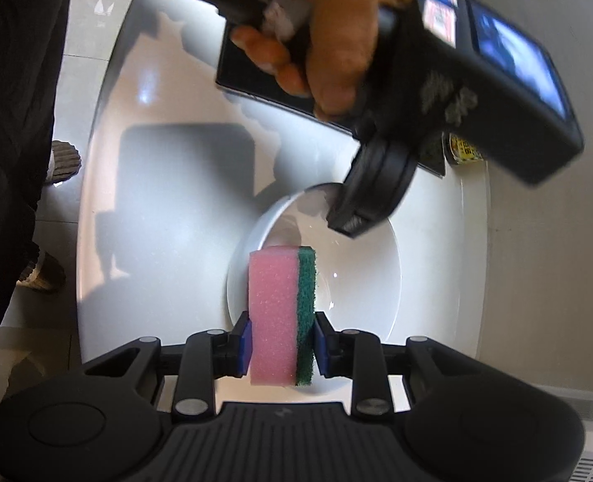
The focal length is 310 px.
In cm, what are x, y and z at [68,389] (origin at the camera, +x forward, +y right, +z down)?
(4.9, -5.0, 3.4)

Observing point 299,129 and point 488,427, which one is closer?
point 488,427

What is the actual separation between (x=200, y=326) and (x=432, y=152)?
39.5 cm

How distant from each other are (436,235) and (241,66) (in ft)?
1.168

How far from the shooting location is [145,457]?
1.49 inches

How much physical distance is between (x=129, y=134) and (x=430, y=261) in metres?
0.406

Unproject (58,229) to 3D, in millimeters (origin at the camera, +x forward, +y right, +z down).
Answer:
(740, -726, -35)

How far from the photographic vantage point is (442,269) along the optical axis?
449 millimetres

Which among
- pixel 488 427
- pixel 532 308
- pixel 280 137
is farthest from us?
pixel 532 308

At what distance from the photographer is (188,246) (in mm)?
203

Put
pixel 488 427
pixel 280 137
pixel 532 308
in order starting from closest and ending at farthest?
1. pixel 488 427
2. pixel 280 137
3. pixel 532 308

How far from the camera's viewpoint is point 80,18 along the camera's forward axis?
0.707m

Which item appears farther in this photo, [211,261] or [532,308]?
[532,308]

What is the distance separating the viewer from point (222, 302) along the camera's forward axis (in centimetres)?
22.0

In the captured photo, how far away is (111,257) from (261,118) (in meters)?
0.158

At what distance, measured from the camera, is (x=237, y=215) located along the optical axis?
227mm

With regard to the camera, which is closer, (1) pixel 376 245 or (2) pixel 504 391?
(2) pixel 504 391

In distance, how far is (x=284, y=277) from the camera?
0.126m

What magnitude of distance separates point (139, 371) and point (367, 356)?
0.061 meters

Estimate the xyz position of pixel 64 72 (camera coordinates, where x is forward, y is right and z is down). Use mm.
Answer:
(715, -792, -589)

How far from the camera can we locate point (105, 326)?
0.165 m

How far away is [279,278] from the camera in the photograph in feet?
0.414

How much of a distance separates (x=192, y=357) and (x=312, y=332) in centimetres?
6.1
